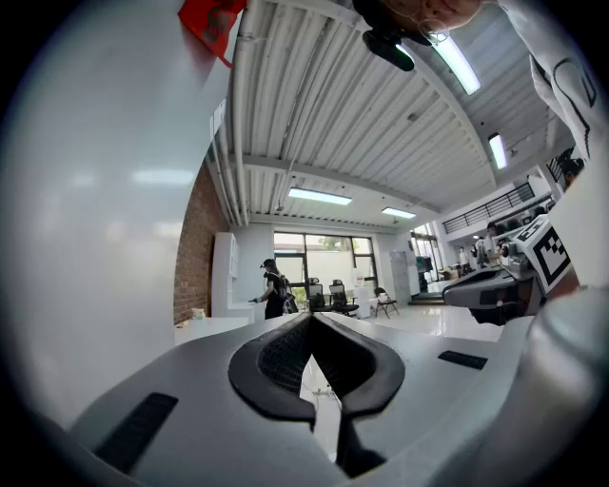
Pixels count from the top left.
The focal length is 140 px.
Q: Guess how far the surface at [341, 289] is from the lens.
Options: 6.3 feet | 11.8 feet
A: 11.8 feet
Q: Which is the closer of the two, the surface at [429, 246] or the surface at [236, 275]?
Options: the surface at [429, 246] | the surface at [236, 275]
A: the surface at [236, 275]
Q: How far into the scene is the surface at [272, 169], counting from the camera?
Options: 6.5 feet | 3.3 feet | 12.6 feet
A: 6.5 feet
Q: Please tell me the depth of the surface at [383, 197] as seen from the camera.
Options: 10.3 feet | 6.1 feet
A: 10.3 feet
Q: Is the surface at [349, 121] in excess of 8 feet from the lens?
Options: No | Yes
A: No
